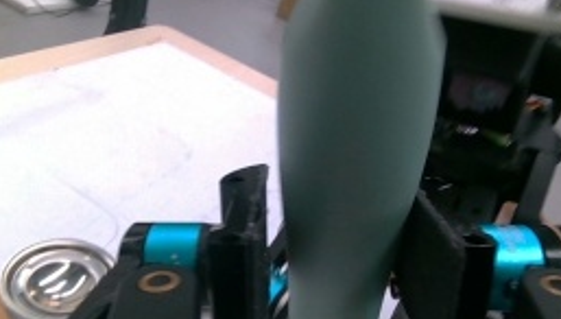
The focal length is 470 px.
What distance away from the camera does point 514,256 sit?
75 millimetres

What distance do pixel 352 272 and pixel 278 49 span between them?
2.659 m

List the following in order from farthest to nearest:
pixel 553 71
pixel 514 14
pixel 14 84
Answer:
pixel 14 84, pixel 553 71, pixel 514 14

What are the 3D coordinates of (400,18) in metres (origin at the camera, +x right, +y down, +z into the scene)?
(0.017, -0.020, 0.068)

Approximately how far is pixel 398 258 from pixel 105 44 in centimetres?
65.8

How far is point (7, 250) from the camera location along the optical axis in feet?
1.057

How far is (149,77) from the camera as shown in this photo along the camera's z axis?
597mm

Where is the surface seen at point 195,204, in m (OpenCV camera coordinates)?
(-0.076, 0.041, 0.425)

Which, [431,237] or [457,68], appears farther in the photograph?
[457,68]

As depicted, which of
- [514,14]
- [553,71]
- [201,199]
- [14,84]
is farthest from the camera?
[14,84]

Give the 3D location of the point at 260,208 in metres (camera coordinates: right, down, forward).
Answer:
(-0.004, 0.009, 0.090)

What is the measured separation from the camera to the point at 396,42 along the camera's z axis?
0.228ft

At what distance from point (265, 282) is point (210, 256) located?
1.1cm

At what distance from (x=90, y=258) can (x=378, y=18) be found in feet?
1.009

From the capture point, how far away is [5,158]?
1.299 ft

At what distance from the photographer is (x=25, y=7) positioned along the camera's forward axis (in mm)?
2048

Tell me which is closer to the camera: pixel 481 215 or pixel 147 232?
pixel 147 232

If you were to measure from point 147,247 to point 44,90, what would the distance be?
48.1 centimetres

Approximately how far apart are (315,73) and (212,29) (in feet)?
8.702

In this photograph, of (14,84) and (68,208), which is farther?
(14,84)

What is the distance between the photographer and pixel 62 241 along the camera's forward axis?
0.325 m

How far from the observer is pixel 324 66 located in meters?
0.073

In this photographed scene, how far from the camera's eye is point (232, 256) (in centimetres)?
7.5
